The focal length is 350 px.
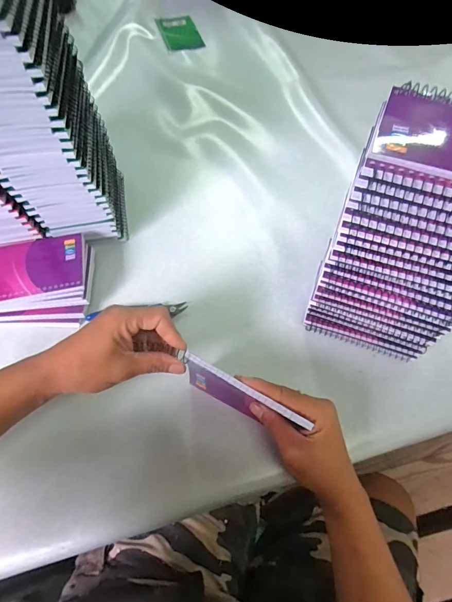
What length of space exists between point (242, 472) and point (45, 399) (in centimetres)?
20.1

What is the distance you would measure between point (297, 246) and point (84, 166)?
284mm

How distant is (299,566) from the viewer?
45.7 centimetres

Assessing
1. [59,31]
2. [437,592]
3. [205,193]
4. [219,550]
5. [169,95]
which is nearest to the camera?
[59,31]

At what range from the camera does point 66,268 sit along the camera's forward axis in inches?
19.94

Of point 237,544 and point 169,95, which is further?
point 169,95

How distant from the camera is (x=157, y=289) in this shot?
46.0 cm

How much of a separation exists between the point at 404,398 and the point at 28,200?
471 mm

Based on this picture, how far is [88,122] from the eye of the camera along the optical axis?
1.344 feet

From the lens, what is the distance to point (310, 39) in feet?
2.32

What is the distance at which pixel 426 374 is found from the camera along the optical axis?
1.296 ft

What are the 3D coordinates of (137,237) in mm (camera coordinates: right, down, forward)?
(-124, -89, 499)

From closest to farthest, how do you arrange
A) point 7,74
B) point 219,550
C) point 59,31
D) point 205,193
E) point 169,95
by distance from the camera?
point 7,74 → point 59,31 → point 219,550 → point 205,193 → point 169,95

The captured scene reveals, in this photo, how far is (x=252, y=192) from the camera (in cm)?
54.4

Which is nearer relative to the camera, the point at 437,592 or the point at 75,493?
the point at 75,493

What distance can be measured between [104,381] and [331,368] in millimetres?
247

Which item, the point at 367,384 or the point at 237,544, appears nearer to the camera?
the point at 367,384

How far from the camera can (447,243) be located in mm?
262

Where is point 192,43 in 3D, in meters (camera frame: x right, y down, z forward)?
(-0.069, -0.529, 0.728)

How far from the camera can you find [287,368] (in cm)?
40.5

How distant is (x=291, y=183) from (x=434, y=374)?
13.17 inches

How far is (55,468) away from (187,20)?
87.9 cm

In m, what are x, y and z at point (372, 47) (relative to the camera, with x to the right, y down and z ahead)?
(0.292, -0.507, 0.707)
